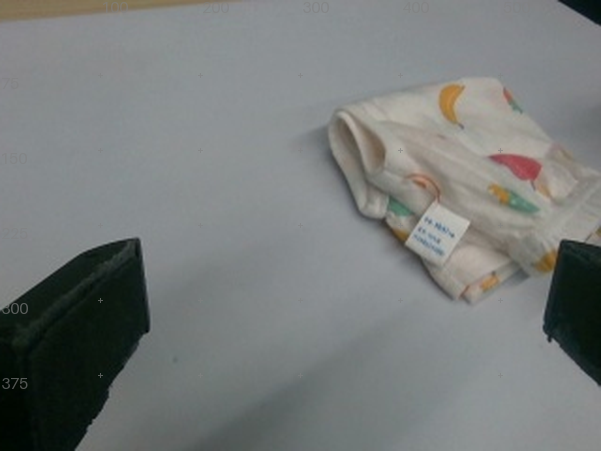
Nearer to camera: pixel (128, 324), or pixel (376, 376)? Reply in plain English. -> Pixel (128, 324).
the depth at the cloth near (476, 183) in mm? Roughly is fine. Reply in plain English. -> I'd say 194 mm.
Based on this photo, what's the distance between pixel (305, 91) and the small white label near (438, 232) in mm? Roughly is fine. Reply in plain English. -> It's about 139 mm.
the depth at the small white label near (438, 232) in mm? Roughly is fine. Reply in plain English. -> About 195 mm.
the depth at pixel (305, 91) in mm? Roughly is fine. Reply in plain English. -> 275 mm.
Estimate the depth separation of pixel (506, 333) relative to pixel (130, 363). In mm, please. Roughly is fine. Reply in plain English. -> Pixel (506, 333) sits 35 mm further back.
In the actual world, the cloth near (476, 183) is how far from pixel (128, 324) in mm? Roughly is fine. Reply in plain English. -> Roughly 170 mm in a straight line.
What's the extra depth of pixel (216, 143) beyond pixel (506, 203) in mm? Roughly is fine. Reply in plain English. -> 34 mm.
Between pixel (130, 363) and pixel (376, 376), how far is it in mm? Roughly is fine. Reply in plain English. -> 93 mm or so.
